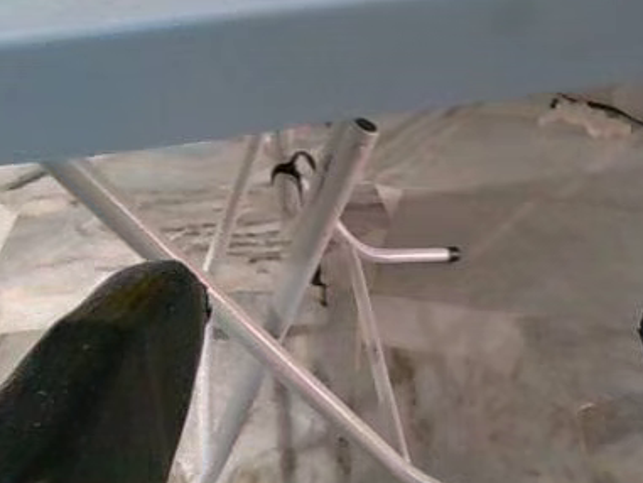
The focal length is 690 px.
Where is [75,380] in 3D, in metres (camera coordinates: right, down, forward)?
(-0.024, 0.014, 0.066)

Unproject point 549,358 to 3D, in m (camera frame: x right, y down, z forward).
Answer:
(0.349, 0.181, 1.014)

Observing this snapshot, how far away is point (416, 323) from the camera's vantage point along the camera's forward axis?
3.603 ft

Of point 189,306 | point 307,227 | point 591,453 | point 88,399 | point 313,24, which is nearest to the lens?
point 88,399

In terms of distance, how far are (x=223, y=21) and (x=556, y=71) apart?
0.338 ft

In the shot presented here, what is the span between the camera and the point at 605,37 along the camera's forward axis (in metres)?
0.209

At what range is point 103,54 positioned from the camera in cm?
20.2

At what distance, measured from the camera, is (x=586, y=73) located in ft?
0.705

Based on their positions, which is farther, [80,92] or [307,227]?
[307,227]

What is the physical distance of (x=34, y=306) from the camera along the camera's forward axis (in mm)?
1234

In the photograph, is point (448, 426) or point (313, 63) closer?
point (313, 63)

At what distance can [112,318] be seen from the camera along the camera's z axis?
0.078m

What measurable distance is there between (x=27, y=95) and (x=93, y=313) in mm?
149

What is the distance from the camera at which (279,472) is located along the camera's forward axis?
0.915 metres

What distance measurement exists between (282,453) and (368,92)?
2.635 feet

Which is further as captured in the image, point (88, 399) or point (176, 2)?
point (176, 2)

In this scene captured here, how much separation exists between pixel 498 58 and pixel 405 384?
84.7cm

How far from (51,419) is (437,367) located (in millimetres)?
999

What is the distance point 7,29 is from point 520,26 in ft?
0.490

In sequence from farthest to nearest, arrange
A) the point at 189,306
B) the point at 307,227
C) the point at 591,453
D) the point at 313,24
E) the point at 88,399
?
the point at 591,453 → the point at 307,227 → the point at 313,24 → the point at 189,306 → the point at 88,399

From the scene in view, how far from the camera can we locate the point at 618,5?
0.669ft

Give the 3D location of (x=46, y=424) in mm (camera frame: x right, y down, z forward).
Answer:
(-25, 17, 62)

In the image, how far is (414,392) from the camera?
994 mm
